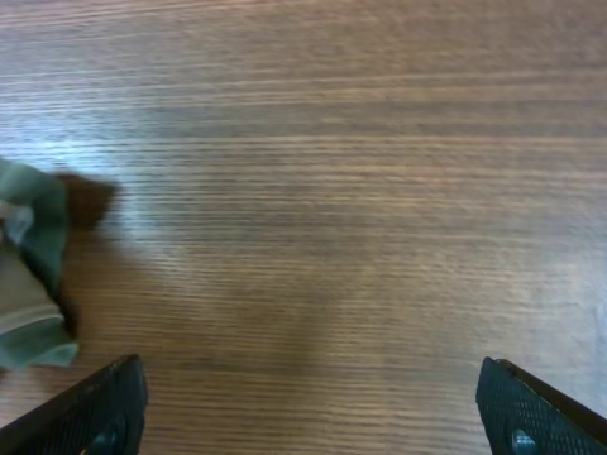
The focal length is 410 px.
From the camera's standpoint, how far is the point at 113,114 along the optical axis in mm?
187

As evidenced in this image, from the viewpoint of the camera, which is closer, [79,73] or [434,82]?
[434,82]

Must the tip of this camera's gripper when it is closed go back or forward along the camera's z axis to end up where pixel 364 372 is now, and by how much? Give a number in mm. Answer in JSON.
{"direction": "forward", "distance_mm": 72}

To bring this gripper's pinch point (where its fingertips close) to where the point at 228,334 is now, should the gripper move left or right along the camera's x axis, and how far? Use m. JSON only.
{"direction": "left", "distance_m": 0.036}

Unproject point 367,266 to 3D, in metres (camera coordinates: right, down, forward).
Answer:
(0.026, 0.016, 0.167)

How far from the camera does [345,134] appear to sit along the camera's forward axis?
6.71 inches

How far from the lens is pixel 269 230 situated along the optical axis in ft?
0.572

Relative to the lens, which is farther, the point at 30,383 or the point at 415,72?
the point at 30,383

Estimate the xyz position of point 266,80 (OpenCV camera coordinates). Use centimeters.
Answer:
(-1.6, -6.3, 17.6)

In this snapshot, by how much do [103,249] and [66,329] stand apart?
0.130ft

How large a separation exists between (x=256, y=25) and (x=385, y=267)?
0.385 ft

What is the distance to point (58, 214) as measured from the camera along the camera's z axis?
18.6cm

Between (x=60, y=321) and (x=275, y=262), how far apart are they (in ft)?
0.306

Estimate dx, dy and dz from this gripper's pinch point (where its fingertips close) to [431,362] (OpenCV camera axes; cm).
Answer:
(4.8, 2.0, 6.7)

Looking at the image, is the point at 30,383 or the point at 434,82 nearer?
the point at 434,82

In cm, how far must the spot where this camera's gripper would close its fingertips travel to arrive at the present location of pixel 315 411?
8.5

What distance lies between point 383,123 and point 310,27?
5.2 centimetres

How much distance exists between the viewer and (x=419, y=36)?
0.167 meters

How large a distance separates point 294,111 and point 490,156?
82mm

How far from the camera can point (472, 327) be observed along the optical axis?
0.160 metres

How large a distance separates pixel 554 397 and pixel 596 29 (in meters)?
0.156

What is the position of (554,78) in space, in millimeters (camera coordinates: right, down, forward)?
(100, -59, 158)

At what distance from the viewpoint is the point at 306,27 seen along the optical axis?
17.4cm

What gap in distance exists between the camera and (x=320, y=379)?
0.555 feet

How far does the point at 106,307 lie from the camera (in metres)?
0.185
